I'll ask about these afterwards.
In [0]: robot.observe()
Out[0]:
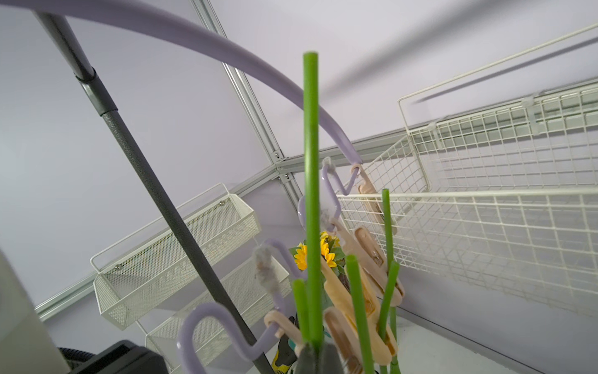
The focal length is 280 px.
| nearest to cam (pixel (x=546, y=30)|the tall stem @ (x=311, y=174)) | tall stem @ (x=311, y=174) |
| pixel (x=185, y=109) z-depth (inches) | 28 |
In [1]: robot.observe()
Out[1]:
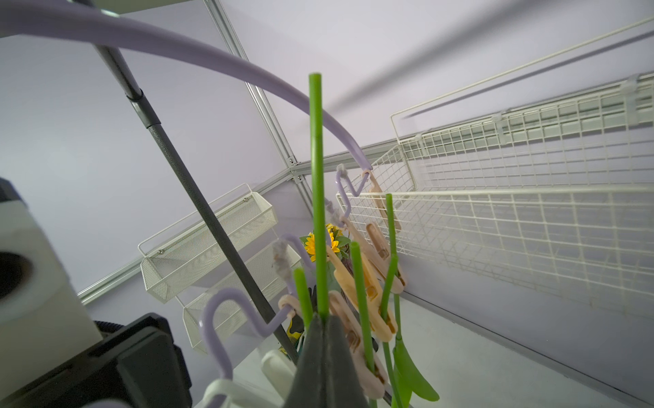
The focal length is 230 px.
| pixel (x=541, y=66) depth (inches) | 9 |
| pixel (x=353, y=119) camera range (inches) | 18 |
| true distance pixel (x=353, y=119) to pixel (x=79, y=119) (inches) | 26 |
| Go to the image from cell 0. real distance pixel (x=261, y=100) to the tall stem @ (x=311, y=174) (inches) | 27 |
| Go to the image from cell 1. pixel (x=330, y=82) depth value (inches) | 19 |
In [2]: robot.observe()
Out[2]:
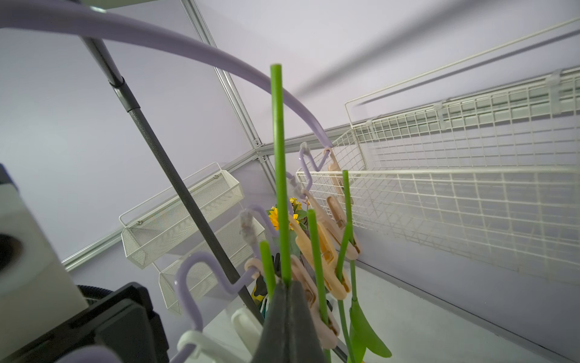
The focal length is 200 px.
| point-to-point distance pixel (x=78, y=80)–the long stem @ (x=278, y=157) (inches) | 30 |
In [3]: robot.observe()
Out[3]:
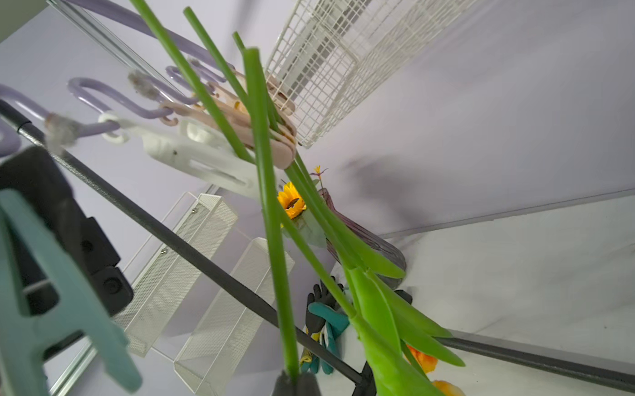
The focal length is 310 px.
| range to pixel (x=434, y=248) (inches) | 23 |
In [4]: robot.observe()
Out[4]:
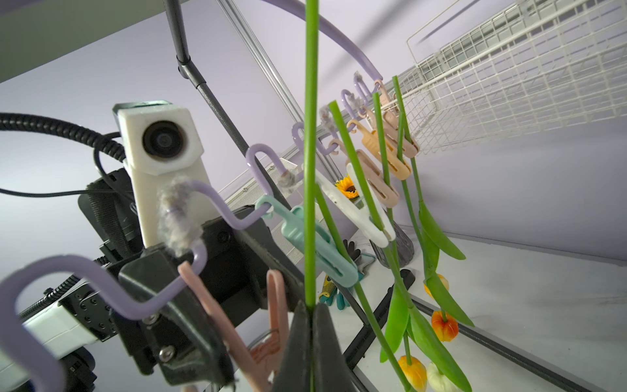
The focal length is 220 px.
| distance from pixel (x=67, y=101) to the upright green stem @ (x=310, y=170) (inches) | 32 |
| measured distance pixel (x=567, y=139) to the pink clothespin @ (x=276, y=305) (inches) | 18 |
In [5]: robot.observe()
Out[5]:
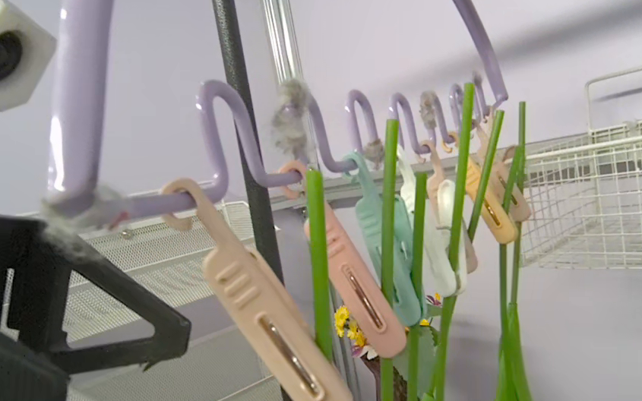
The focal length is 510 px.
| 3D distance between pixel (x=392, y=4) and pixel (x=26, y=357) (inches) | 25 |
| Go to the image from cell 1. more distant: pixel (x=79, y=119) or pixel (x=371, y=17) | pixel (x=79, y=119) |
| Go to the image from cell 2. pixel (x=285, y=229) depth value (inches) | 3 |
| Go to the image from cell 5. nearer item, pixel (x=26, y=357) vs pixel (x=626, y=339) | pixel (x=26, y=357) |
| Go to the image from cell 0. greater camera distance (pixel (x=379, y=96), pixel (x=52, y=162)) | pixel (x=52, y=162) |
